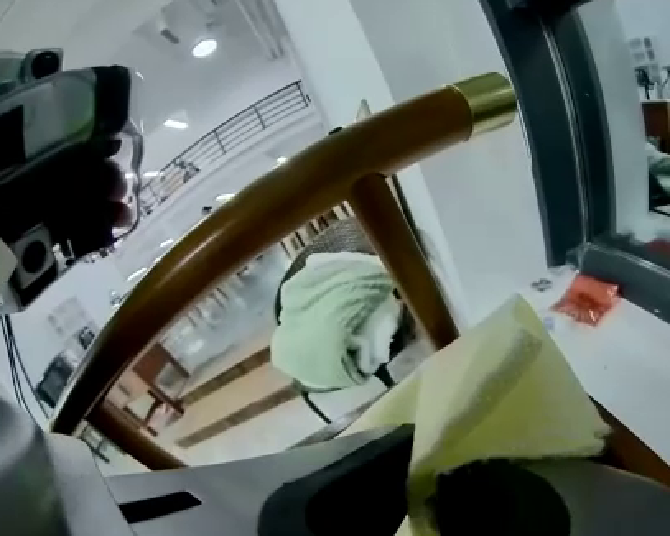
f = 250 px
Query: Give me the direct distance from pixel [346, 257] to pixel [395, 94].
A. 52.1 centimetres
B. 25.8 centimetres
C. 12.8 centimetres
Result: A
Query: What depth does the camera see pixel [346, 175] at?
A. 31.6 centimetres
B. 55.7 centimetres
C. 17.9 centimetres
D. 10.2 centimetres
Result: D
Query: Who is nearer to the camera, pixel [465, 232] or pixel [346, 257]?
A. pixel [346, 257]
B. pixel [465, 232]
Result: B
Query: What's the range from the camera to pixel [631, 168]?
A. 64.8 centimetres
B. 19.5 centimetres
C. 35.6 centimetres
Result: C
